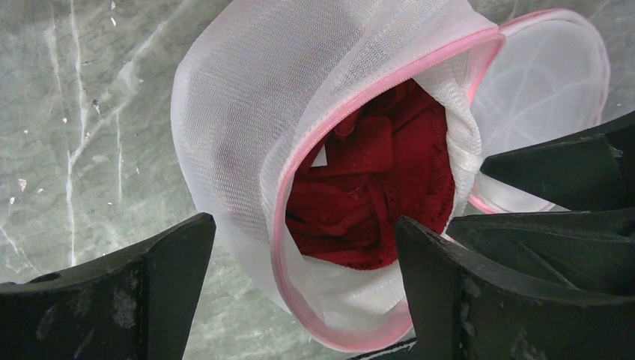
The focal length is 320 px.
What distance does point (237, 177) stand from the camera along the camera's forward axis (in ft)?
0.512

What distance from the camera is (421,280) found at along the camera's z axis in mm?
112

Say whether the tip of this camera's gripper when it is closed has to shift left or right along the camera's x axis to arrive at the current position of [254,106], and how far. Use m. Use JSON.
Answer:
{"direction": "left", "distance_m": 0.023}

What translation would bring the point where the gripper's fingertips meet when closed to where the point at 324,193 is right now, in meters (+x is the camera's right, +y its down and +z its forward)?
(0.011, -0.011, 0.048)

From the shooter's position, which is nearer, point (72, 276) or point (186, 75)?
point (72, 276)

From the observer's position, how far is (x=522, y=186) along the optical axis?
0.216 metres

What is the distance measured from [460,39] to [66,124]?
225mm

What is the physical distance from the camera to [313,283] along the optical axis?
0.581ft

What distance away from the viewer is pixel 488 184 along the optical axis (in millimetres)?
242

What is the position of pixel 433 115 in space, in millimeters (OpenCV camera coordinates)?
(65, -37, 180)

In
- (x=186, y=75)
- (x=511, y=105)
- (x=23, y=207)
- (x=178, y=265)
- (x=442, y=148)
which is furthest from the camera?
(x=511, y=105)

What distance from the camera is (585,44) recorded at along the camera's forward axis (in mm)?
259

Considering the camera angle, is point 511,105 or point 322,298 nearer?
point 322,298

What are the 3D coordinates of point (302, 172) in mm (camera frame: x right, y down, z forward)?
(-9, -6, 198)

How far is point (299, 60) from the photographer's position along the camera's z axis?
0.497 ft

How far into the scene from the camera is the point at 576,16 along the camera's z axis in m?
0.242

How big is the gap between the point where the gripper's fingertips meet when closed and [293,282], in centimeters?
3.7

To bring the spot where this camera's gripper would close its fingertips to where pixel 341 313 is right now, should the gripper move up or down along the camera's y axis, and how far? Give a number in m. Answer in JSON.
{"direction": "down", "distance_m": 0.054}

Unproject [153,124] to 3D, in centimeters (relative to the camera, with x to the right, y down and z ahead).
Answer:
(-10.6, -3.7, 20.9)

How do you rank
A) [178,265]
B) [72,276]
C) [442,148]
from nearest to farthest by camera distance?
[72,276] → [178,265] → [442,148]

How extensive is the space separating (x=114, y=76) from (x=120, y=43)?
0.067 feet

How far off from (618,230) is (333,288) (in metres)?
0.127

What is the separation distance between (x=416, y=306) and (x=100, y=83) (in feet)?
0.705

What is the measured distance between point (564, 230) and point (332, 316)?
0.116 meters

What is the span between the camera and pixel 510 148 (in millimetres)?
268

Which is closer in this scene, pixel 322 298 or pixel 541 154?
pixel 322 298

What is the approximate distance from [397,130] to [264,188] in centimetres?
8.7
